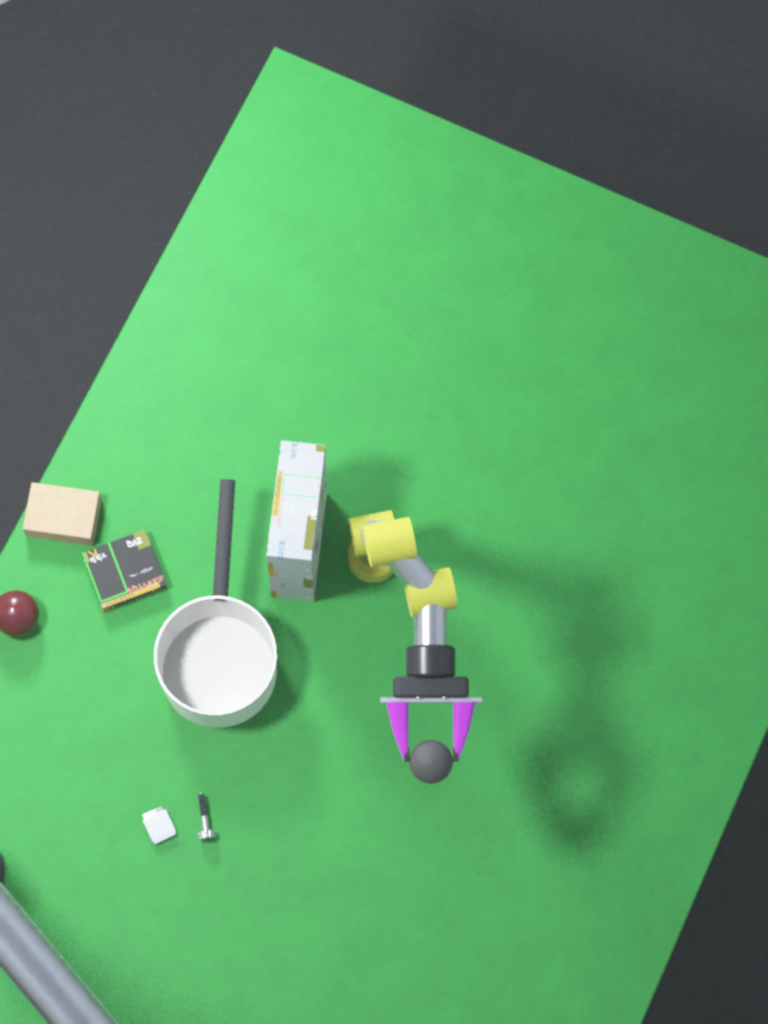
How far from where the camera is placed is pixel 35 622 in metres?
3.411

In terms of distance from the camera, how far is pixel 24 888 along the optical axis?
3.336 m

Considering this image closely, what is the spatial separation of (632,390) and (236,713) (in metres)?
0.772

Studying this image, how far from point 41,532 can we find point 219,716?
387mm

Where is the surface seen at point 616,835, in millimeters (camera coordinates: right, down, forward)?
(326, 454, 3371)

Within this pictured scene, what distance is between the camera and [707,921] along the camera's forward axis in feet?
13.332

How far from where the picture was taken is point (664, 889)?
10.987 ft

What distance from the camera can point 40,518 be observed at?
345.7cm

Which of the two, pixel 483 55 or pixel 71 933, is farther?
pixel 483 55

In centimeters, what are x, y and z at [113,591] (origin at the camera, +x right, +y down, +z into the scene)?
(-38.7, 11.4, 344.0)

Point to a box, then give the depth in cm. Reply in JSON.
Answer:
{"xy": [297, 521], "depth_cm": 327.9}

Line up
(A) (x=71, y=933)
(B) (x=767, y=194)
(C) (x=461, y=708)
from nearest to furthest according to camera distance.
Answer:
(C) (x=461, y=708)
(A) (x=71, y=933)
(B) (x=767, y=194)

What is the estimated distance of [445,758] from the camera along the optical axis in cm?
308.0

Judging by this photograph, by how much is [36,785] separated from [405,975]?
1.907ft

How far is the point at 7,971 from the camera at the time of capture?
8.721ft

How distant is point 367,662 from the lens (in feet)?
11.287

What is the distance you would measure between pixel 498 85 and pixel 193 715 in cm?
167.3

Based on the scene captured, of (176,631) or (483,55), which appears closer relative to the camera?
(176,631)
